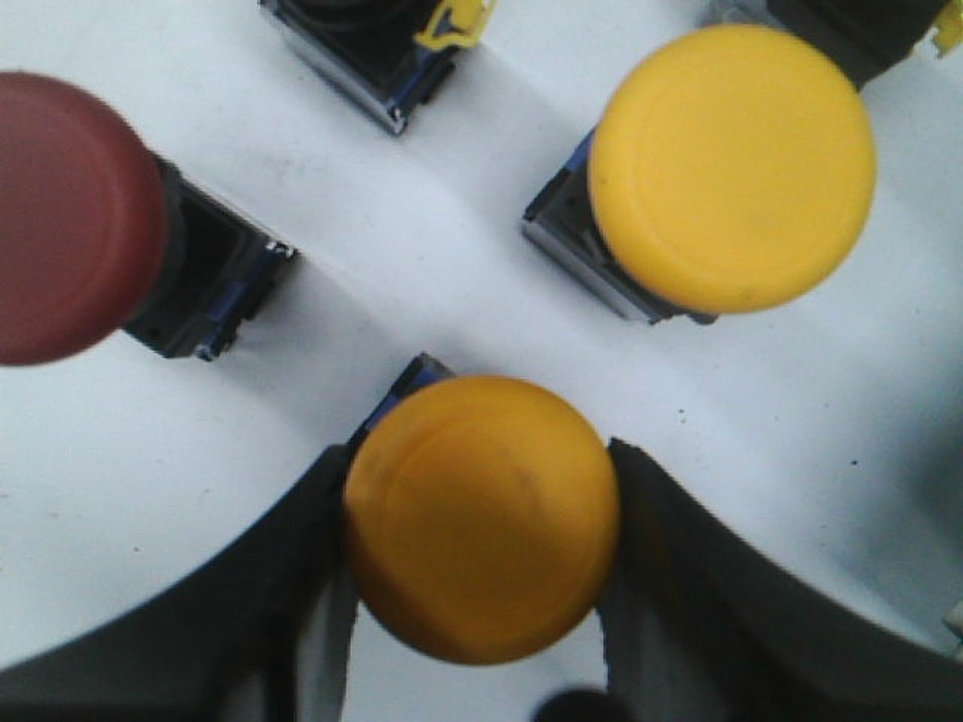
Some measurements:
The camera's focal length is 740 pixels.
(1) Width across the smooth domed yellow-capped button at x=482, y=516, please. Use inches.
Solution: about 1.5 inches
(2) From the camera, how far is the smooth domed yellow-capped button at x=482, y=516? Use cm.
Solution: about 9.9 centimeters
